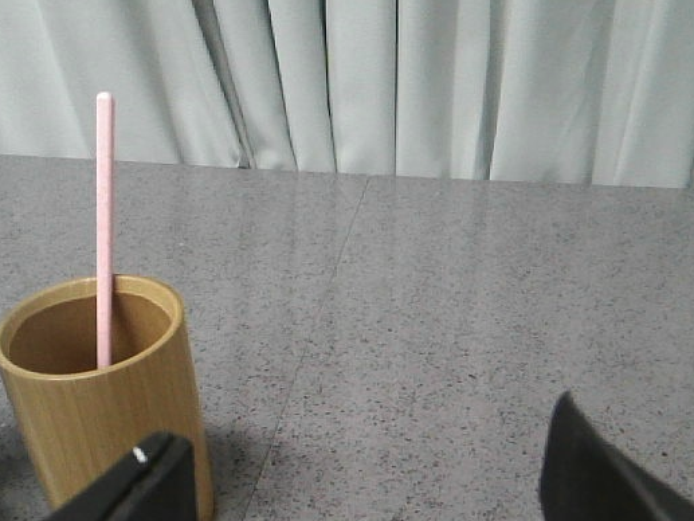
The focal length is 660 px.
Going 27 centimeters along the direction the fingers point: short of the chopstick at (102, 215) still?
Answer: no
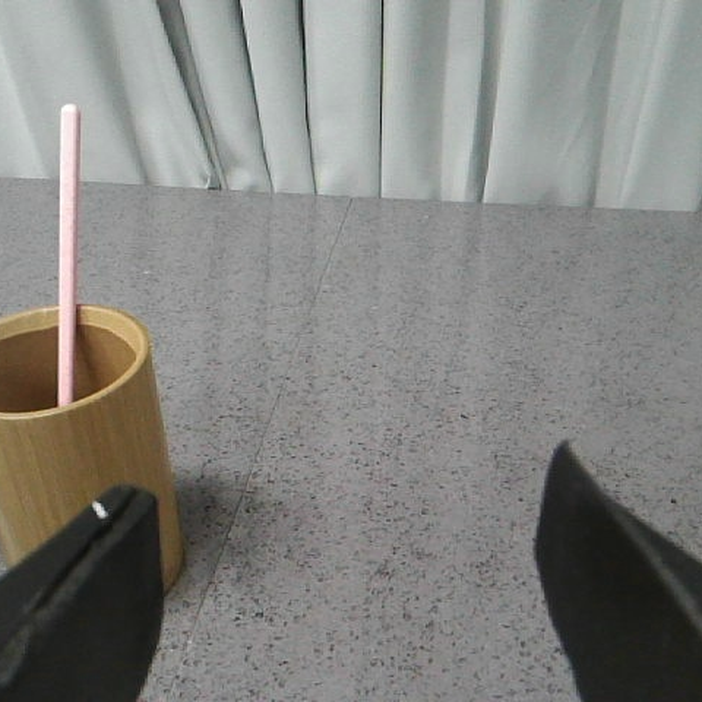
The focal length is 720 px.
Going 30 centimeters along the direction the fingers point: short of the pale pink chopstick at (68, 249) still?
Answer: no
